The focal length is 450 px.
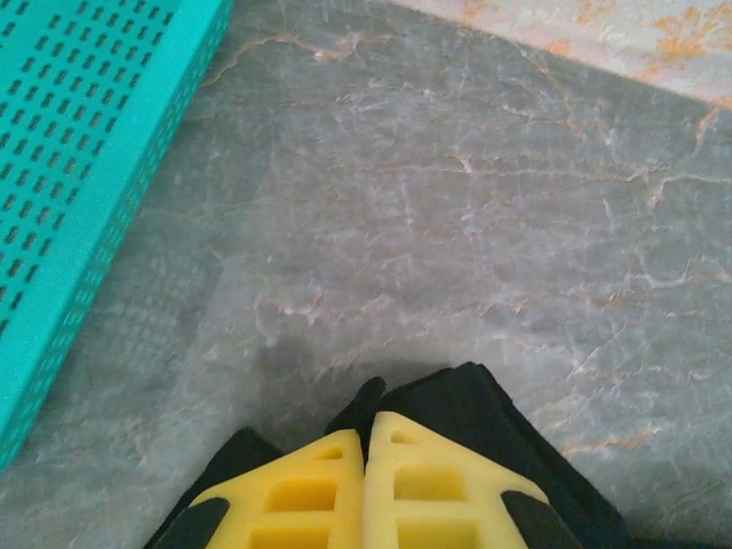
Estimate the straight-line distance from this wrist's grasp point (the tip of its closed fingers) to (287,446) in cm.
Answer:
16.2

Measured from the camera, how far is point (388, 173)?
277 mm

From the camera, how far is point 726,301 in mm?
301

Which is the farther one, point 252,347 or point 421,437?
point 252,347

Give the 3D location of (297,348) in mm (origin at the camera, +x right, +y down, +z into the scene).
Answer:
(-35, 40, 250)

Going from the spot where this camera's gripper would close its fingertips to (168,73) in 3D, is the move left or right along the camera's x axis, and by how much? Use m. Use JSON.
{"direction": "left", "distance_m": 0.069}

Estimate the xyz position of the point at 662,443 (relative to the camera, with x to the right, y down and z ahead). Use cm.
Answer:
(18.7, 10.4, 27.6)

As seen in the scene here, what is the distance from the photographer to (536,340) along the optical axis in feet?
0.898

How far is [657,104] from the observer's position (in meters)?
0.321

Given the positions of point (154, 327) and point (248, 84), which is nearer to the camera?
point (154, 327)

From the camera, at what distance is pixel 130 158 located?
150mm

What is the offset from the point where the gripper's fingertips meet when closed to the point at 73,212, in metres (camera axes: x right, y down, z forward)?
(-0.093, -0.055, 0.049)

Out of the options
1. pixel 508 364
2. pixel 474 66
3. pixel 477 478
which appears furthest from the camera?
pixel 474 66

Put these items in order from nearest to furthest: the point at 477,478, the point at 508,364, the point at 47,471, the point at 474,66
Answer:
1. the point at 477,478
2. the point at 47,471
3. the point at 508,364
4. the point at 474,66

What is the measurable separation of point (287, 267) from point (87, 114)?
139mm

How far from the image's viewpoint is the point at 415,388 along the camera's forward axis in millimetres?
254

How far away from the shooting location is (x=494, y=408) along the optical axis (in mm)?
254

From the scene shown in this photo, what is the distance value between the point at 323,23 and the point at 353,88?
0.160 ft

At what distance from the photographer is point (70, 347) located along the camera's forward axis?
9.07 inches

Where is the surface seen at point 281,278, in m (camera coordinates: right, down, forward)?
(-0.044, 0.002, 0.255)

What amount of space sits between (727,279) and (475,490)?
13.09 inches

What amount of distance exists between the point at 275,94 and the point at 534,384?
0.236 metres

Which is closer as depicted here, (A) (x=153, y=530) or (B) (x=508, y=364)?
(A) (x=153, y=530)

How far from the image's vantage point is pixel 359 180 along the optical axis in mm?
273

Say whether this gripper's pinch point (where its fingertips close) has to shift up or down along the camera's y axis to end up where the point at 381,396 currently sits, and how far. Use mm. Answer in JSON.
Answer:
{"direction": "down", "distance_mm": 32}

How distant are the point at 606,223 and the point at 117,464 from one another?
323mm

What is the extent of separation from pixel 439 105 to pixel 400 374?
173 mm
